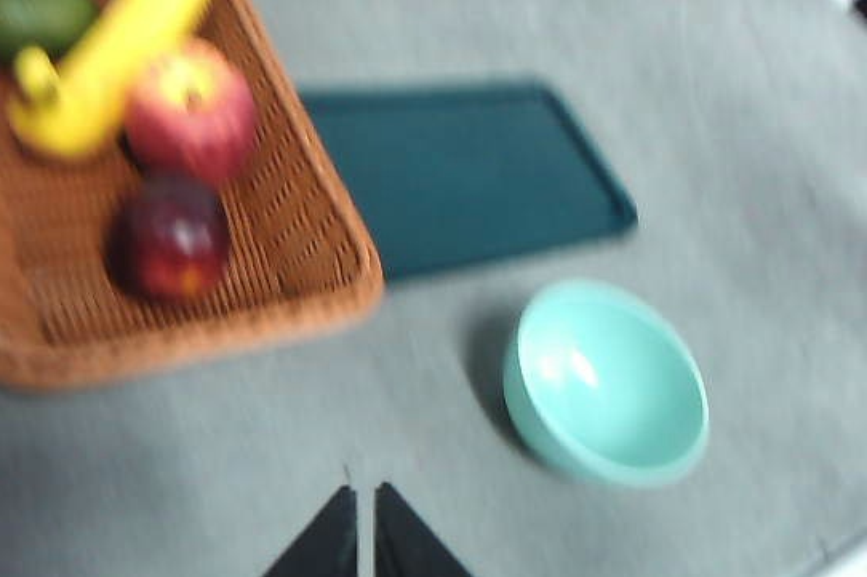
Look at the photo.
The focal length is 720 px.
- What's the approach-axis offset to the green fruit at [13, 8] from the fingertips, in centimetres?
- 32.1 cm.
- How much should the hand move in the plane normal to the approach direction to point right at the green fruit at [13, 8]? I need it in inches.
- Left: 7.5 in, up: 3.8 in.
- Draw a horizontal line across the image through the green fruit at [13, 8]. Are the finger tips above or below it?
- Below.
